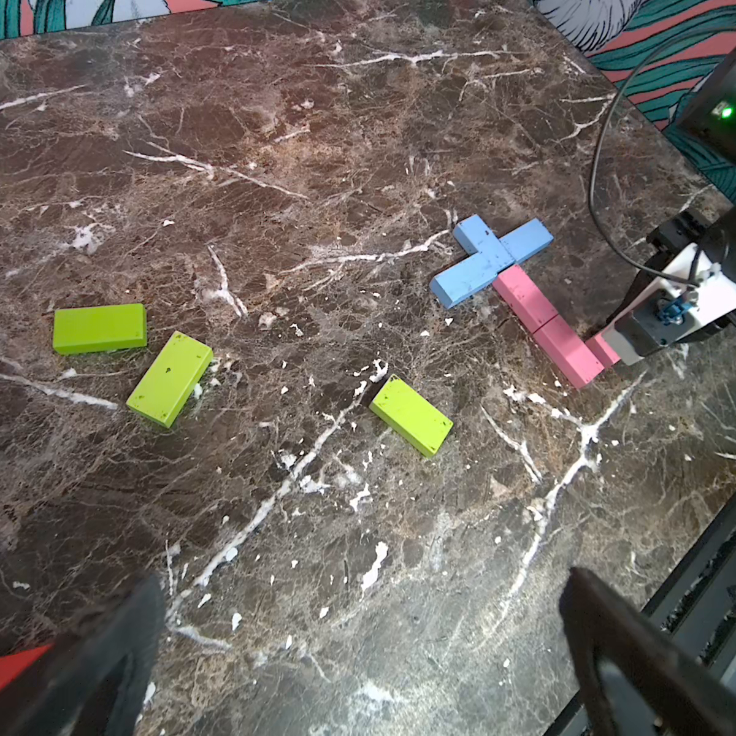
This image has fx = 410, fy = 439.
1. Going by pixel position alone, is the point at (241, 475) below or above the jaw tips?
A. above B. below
A
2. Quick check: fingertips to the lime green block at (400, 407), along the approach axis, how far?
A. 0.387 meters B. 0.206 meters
B
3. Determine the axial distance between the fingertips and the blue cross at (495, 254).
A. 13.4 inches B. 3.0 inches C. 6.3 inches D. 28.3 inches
A
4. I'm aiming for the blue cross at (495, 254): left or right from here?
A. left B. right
B
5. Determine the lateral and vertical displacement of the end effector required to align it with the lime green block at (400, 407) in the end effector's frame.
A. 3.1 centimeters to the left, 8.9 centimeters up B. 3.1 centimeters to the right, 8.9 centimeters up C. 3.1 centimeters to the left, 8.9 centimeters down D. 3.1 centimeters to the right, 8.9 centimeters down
D
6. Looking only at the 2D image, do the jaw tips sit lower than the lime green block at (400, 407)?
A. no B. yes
B
